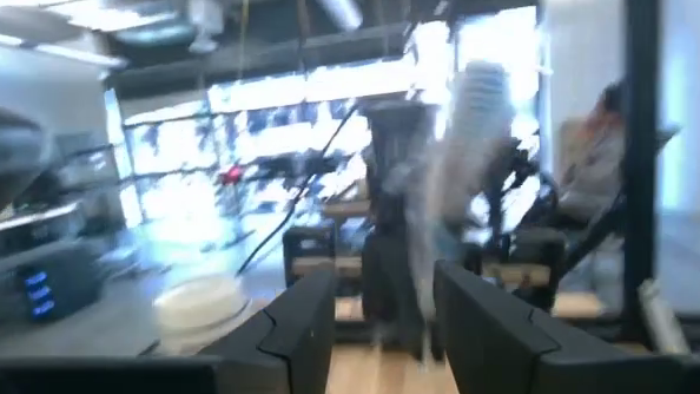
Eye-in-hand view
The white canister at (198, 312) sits 0.4 m from the camera.
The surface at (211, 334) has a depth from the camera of 0.4 m.
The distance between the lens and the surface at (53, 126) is 4.0 m.
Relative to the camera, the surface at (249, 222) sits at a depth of 4.6 m.
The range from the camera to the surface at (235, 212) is 4.6 m.
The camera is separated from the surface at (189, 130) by 4.7 m.
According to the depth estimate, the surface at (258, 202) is 4.6 m from the camera.
